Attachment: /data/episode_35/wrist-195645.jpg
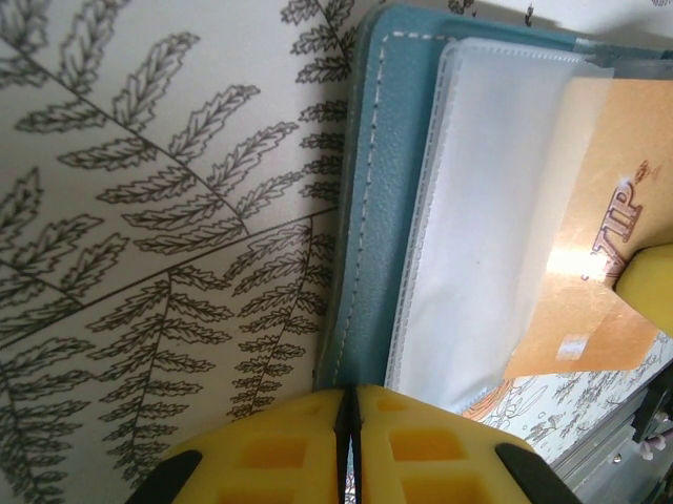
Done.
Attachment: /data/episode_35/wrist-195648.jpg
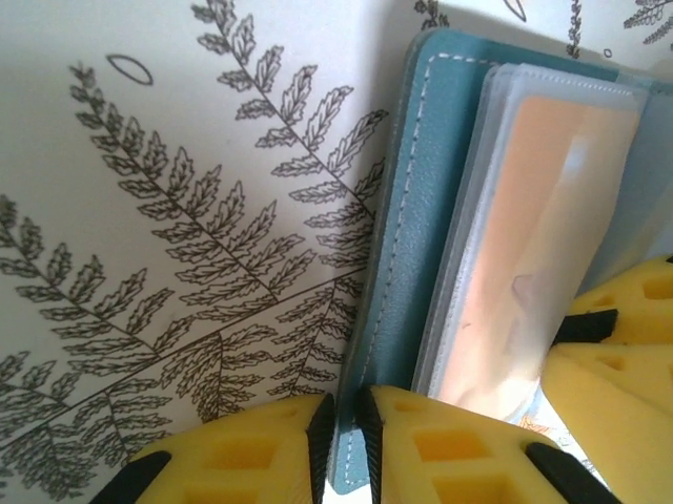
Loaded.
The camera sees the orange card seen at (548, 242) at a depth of 8.8 cm.
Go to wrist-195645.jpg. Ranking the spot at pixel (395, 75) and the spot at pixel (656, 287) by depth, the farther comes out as the spot at pixel (656, 287).
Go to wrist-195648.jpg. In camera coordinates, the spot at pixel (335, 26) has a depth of 6.0 cm.
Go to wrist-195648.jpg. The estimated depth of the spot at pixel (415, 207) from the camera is 7.3 cm.
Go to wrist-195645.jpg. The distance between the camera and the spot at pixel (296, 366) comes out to 8.4 cm.
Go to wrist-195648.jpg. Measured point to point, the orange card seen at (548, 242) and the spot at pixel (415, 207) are 3.6 cm apart.
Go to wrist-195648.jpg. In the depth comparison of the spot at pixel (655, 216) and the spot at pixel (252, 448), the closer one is the spot at pixel (252, 448).
